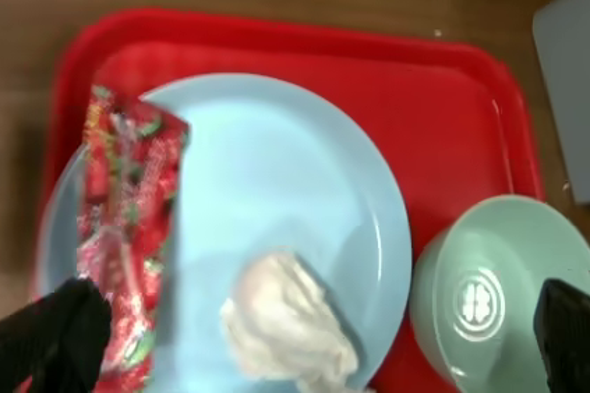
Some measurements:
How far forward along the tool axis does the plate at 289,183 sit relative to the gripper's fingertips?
Approx. 157 mm.
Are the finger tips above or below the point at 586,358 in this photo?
Above.
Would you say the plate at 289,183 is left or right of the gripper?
Left.
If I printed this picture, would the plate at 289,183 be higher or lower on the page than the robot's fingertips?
Higher.
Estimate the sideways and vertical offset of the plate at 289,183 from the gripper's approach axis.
Left: 19 mm / down: 65 mm.
